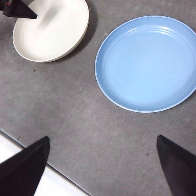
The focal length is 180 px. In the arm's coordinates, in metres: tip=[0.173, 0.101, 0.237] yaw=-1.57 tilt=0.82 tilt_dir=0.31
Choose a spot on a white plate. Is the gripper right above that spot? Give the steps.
White plate: at (50, 30)
Spot straight below the gripper: (142, 162)
Gap right in the image ≈ -0.196 m
Gap up in the image ≈ 0.306 m
Image right, in the arm's axes = (cos(yaw), sin(yaw)) = (cos(-1.57), sin(-1.57)) = (0.001, -1.000)
Image up, in the arm's axes = (-sin(yaw), cos(yaw)) = (1.000, 0.001)
Move = gap right × image right + gap up × image up = -0.196 × (0.001, -1.000) + 0.306 × (1.000, 0.001) = (0.306, 0.196) m
Target = tip + move = (0.173, 0.101) + (0.306, 0.196) = (0.479, 0.297) m
Length of the move = √(0.306² + 0.196²) = 0.363 m
Lined up (within 0.02 m)? 0.363 ≥ 0.02, so no
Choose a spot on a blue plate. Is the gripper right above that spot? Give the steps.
Blue plate: at (151, 63)
Spot straight below the gripper: (142, 162)
Gap right in the image ≈ 0.032 m
Gap up in the image ≈ 0.183 m
Image right, in the arm's axes = (cos(yaw), sin(yaw)) = (cos(-1.57), sin(-1.57)) = (0.001, -1.000)
Image up, in the arm's axes = (-sin(yaw), cos(yaw)) = (1.000, 0.001)
Move = gap right × image right + gap up × image up = 0.032 × (0.001, -1.000) + 0.183 × (1.000, 0.001) = (0.183, -0.032) m
Target = tip + move = (0.173, 0.101) + (0.183, -0.032) = (0.356, 0.069) m
Length of the move = √(0.183² + (-0.032)²) = 0.186 m
Lined up (within 0.02 m)? 0.186 ≥ 0.02, so no
